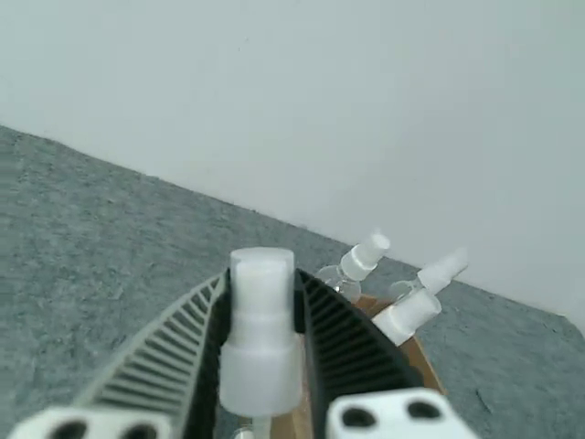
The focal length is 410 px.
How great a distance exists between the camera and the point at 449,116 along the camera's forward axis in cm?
47.4

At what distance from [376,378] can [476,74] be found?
451mm

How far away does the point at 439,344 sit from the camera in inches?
19.46

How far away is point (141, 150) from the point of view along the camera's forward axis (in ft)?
1.438

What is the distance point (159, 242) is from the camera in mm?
398

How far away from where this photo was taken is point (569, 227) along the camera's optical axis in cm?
61.5

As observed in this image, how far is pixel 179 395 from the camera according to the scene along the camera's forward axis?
0.080m

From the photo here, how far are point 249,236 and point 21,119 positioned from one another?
0.255 m

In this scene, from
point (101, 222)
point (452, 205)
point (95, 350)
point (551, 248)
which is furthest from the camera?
point (551, 248)

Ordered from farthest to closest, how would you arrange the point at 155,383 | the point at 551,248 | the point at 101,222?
the point at 551,248, the point at 101,222, the point at 155,383

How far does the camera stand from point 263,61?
404 millimetres

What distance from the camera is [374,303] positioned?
39.4 centimetres

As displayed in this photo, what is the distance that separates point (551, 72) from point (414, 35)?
0.573 feet

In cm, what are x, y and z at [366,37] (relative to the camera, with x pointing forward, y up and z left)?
(40.8, 18.1, -7.5)

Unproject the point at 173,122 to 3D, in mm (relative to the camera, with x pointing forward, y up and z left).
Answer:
(425, 102, 121)

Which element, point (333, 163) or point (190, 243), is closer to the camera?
point (190, 243)

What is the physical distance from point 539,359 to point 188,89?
582mm

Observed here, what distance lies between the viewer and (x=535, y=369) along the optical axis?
0.554 meters

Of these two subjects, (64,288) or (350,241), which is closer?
(64,288)

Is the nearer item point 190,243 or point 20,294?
point 20,294

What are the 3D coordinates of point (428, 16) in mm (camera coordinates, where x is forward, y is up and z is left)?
(407, 201, -135)

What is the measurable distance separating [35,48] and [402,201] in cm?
42.9

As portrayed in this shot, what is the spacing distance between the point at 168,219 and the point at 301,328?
0.335 meters
